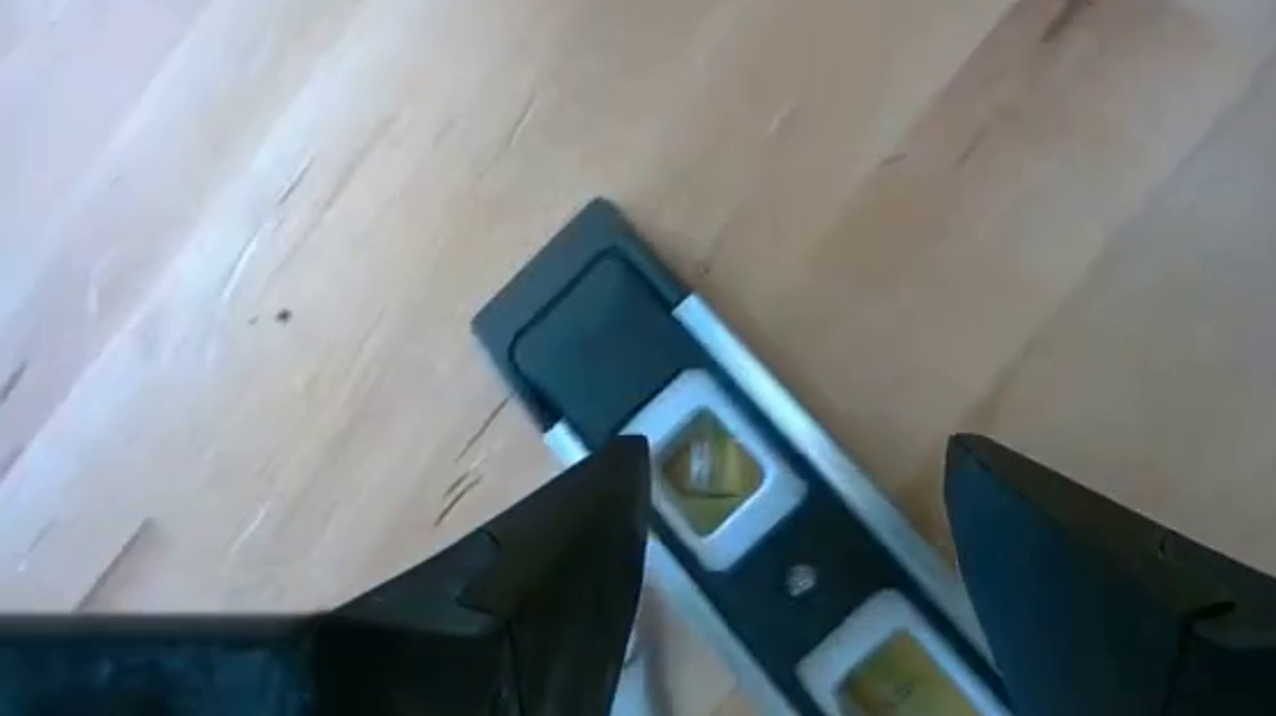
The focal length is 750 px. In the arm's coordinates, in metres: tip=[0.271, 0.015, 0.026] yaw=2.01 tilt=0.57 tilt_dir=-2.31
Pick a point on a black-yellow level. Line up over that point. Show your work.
Black-yellow level: at (687, 450)
Where the gripper would land: (833, 470)
Offset right in the picture: about -0.028 m
Offset up in the picture: about 0.004 m
Picture right, in the arm's axes = (cos(yaw), sin(yaw)) = (cos(2.01), sin(2.01)) = (-0.425, 0.905)
Picture up, in the arm's axes = (-sin(yaw), cos(yaw)) = (-0.905, -0.425)
Move = offset right * picture right + offset up * picture up = -0.028 * (-0.425, 0.905) + 0.004 * (-0.905, -0.425) = (0.008, -0.027) m
Goal = tip + move = (0.271, 0.015) + (0.008, -0.027) = (0.279, -0.012) m
Length of the move = sqrt(0.008^2 + (-0.027)^2) = 0.028 m
Lined up to begin with (within 0.02 m)? 0.028 >= 0.02, so no
